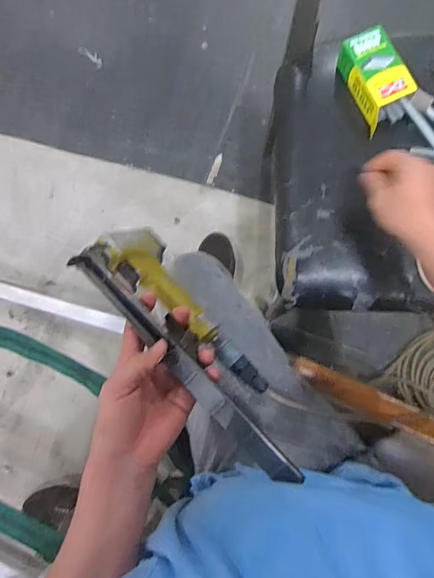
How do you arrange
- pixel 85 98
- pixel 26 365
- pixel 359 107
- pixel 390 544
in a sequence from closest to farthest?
pixel 390 544
pixel 359 107
pixel 26 365
pixel 85 98

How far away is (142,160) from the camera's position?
1.176 metres

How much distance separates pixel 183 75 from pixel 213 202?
0.403 m

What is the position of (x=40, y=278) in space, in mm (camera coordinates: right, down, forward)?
(-500, -30, 1155)

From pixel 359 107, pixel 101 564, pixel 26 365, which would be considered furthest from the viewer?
pixel 26 365

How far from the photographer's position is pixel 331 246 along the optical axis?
2.094 feet

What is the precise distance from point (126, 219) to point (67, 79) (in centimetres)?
49.9

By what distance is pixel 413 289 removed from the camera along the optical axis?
2.039 feet

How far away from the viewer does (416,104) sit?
0.630 m

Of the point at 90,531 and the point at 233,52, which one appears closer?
the point at 90,531

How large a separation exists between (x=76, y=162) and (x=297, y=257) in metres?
0.821

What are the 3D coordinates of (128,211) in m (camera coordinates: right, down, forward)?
(-0.252, -0.221, 1.157)

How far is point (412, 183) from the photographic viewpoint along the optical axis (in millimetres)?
493

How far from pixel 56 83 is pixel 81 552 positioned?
129.7 cm

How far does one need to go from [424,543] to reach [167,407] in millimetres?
251

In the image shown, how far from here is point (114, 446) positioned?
376mm

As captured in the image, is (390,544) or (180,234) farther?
(180,234)

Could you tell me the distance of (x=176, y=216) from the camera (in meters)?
1.144

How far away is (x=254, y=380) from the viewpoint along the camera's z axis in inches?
18.01

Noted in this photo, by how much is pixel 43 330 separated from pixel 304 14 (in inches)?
37.50

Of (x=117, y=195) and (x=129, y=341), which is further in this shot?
(x=117, y=195)

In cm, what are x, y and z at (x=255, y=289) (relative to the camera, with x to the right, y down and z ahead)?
(10.1, 0.2, 108.4)

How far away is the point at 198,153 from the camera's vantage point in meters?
1.172
